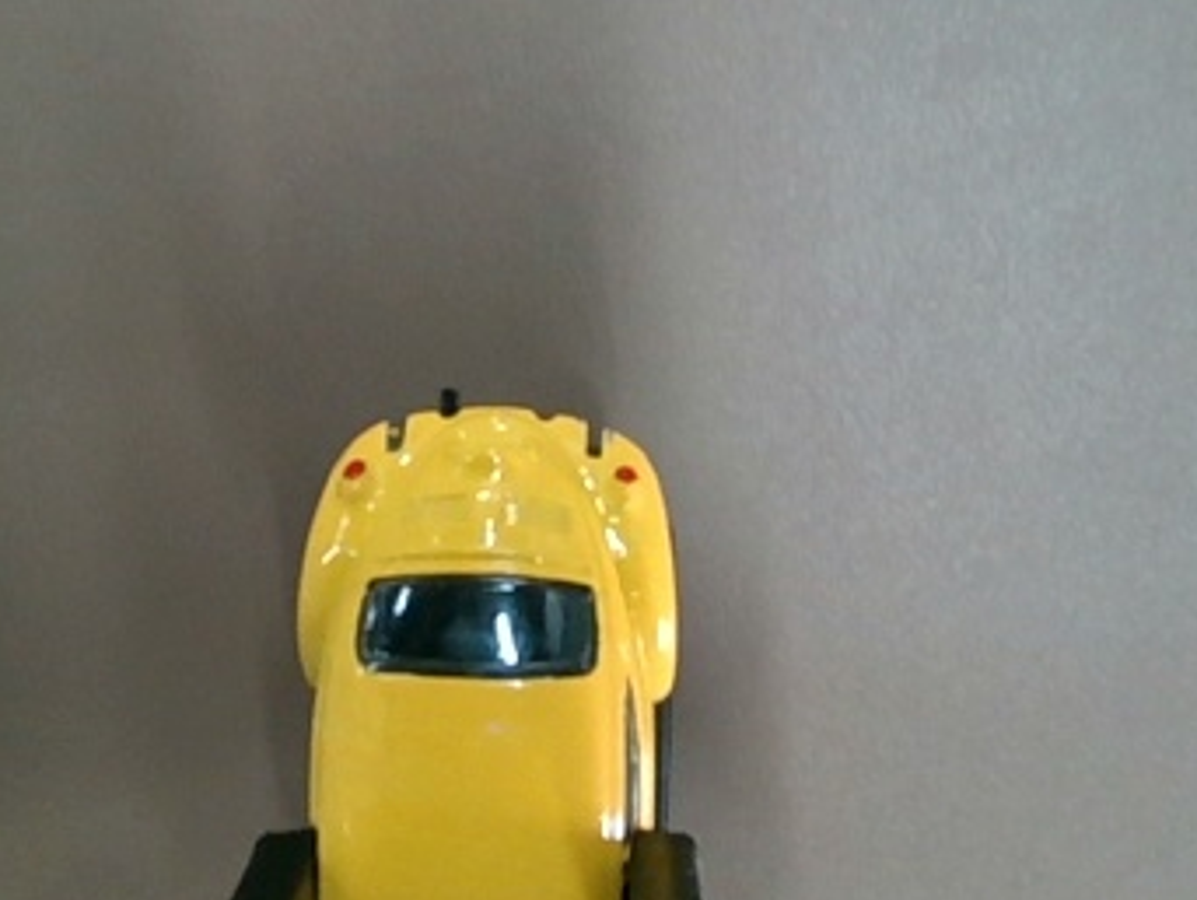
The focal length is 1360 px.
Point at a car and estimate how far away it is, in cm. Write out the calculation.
Location: (488, 593)
Edges: (313, 805), (659, 805)
Size in the image = 659 - 313 = 346 px
Real size ≈ 4.0 cm
Depth = focal length × real size / size in the image = 1360 × 4.0 / 346 = 15.7 cm
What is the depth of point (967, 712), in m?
0.194
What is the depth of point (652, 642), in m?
0.160
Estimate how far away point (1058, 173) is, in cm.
18.4
